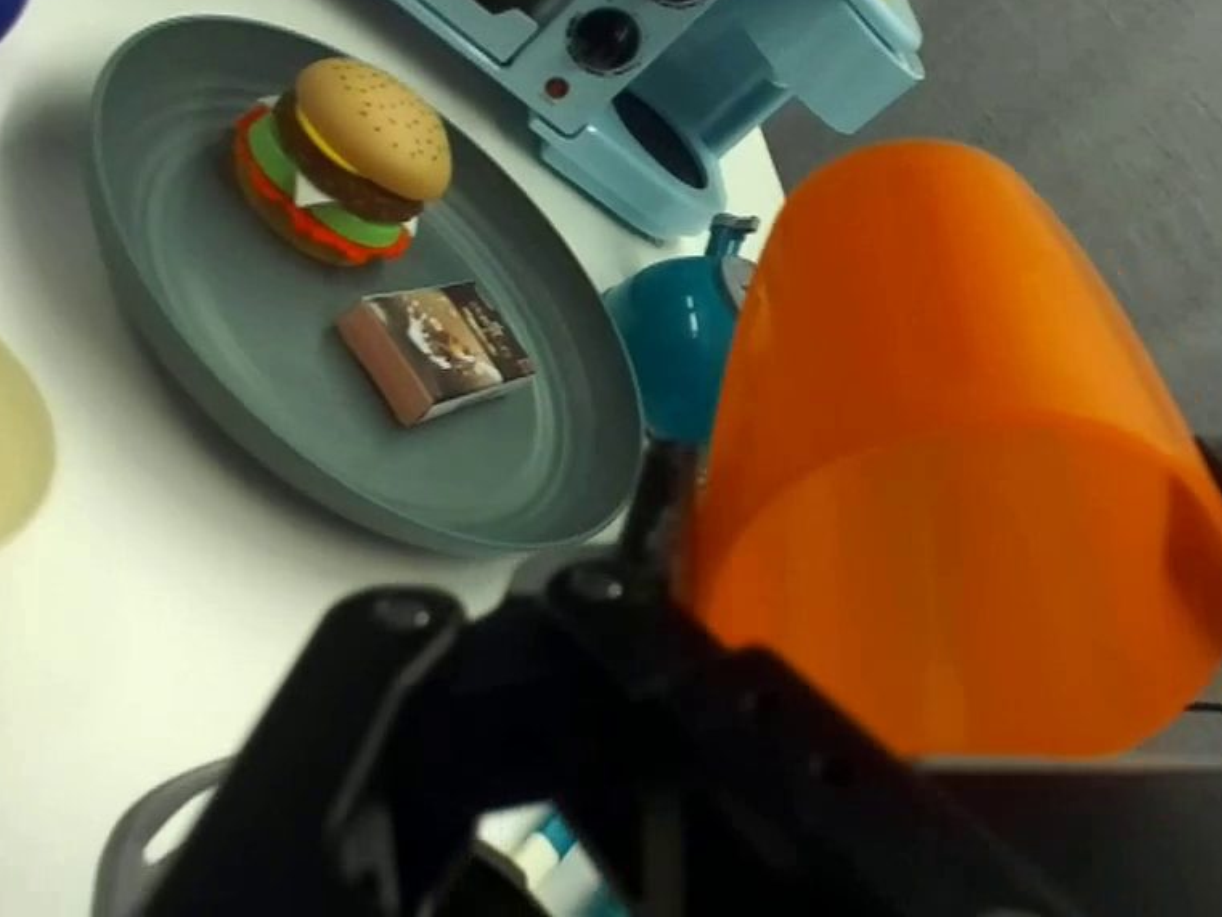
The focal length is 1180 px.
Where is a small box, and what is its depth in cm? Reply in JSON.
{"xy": [435, 349], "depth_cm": 44.6}
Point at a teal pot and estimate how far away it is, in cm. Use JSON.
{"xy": [675, 341], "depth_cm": 59.6}
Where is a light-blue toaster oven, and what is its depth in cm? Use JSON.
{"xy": [578, 2], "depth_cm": 61.2}
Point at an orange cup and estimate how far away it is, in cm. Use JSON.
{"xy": [932, 307], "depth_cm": 15.7}
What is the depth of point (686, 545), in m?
0.136
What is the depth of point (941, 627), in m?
0.175
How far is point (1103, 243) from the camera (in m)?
1.252
